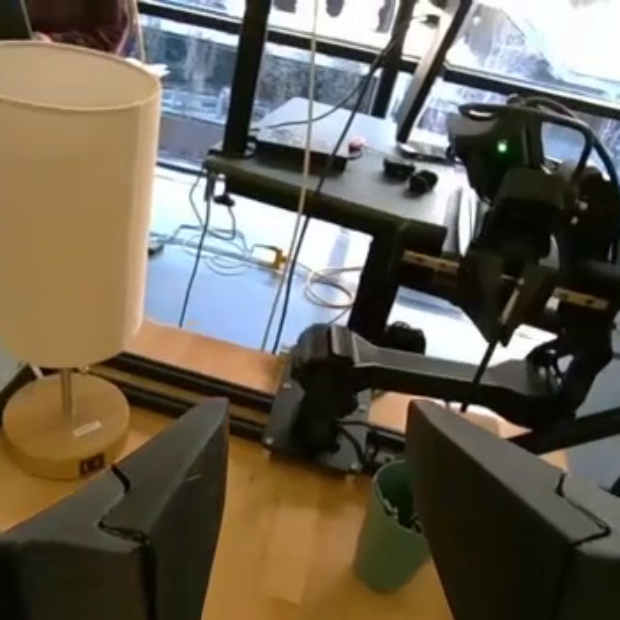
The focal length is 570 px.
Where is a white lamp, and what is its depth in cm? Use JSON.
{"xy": [59, 196], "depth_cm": 42.4}
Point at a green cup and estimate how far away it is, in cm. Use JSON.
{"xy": [393, 553], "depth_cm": 53.2}
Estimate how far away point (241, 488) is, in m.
0.656
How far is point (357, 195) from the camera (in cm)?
104.7
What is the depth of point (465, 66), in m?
3.079
